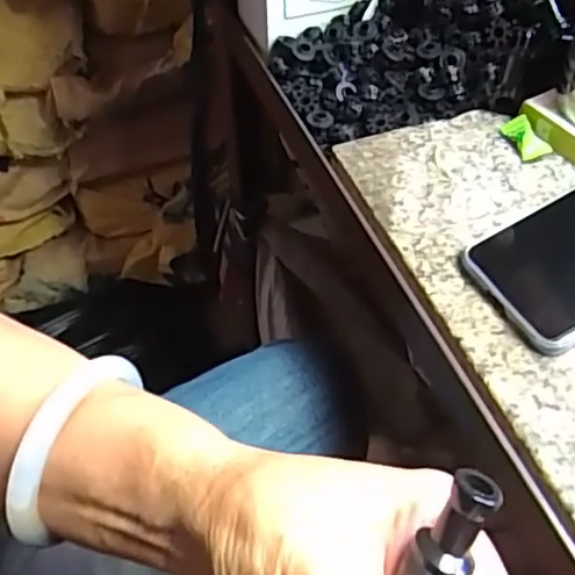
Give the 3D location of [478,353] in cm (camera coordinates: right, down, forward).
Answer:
(9.3, 3.2, 34.1)

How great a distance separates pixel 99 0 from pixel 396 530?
974mm

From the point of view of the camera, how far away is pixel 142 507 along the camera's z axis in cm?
24.2

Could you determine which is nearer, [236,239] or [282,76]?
[282,76]

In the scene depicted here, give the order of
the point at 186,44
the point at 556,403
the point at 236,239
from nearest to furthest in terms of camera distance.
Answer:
the point at 556,403 → the point at 236,239 → the point at 186,44

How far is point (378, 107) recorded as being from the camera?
0.480 metres

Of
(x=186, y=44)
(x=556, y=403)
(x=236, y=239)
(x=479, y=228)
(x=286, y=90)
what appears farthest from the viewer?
(x=186, y=44)

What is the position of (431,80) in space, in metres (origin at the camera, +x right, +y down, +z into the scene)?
(0.104, -0.149, 0.484)

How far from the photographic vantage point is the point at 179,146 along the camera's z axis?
126.8cm

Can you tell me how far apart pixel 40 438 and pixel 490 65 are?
1.246 ft

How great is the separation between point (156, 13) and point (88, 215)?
419mm

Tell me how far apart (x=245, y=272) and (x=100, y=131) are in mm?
480

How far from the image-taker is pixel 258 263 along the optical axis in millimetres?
853

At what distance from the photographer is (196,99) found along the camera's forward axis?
3.929ft

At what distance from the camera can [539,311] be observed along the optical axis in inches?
13.38

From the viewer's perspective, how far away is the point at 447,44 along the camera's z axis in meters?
0.510

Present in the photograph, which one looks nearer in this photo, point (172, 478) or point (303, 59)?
point (172, 478)

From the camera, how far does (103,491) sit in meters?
0.249

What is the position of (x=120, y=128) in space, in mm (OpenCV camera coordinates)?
(-287, -276, 1203)

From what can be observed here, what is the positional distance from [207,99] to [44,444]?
1018mm

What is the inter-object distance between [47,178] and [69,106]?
0.844 ft

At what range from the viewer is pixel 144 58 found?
1059 millimetres

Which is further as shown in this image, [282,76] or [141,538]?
[282,76]
